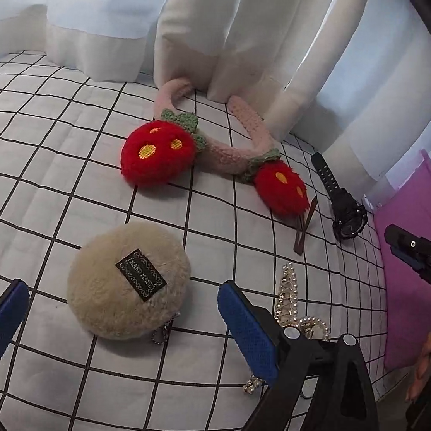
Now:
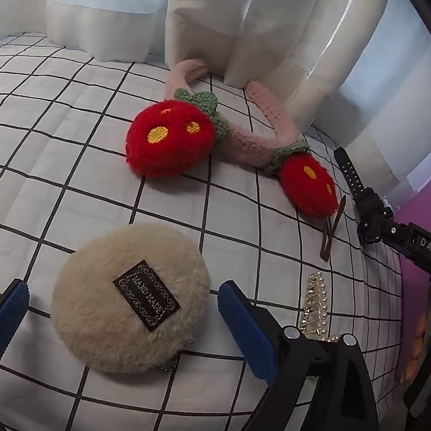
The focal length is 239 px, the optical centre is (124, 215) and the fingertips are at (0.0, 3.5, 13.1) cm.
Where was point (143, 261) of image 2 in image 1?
[137, 249]
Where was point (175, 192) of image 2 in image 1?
[162, 198]
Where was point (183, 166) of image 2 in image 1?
[169, 176]
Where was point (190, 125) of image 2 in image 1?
[174, 142]
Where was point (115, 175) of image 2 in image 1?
[112, 185]
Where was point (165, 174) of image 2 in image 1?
[153, 184]
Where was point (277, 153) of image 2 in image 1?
[251, 162]
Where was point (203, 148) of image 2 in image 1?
[185, 161]
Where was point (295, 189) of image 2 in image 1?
[268, 192]
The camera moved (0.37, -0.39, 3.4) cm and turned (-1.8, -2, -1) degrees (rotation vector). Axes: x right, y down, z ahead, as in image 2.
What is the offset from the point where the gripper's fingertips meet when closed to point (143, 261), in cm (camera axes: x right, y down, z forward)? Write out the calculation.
Match in image 1: (137, 249)
Lens distortion: small
Without the rotation = (137, 249) rotated by (1.8, 2, 1) degrees = (145, 242)
Disparity in y = 242 - 261 = -19 px
Pixels from centre = 242 - 215 = 27 px
Depth = (focal length · move down - pixels from centre · move ahead) / disparity = (239 · (-0.39) - 27 · 3.4) / (-19) = (-93.21 - 91.8) / (-19) = -185.01 / (-19) = 9.7 cm
Right of the camera = (x - centre x) · depth / focal length = (143 - 124) · 9.7 / 239 = 0.8 cm
Down from the camera = (y - centre y) · depth / focal length = (261 - 215) · 9.7 / 239 = 1.9 cm
From the fingertips = (right, down, depth) - fingertips = (0.8, 1.9, 9.7) - (0.0, 3.5, 13.1) = (0.8, -1.6, -3.4) cm
If I closed now, would that point be between the fingertips? no
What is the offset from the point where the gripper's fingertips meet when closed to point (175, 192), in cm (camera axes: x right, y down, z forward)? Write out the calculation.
Match in image 1: (162, 198)
Lens distortion: small
Without the rotation = (162, 198) rotated by (1.8, 2, 1) degrees = (171, 191)
Disparity in x = 171 - 175 = -4 px, too small to triangulate
Depth ≈ 16.3 cm
Right of the camera = (x - centre x) · depth / focal length = (175 - 124) · 16.3 / 239 = 3.5 cm
Down from the camera = (y - centre y) · depth / focal length = (192 - 215) · 16.3 / 239 = -1.6 cm
From the fingertips = (right, down, depth) - fingertips = (3.5, -1.6, 16.3) - (0.0, 3.5, 13.1) = (3.5, -5.1, 3.2) cm
If I closed now, would that point be between the fingertips? no
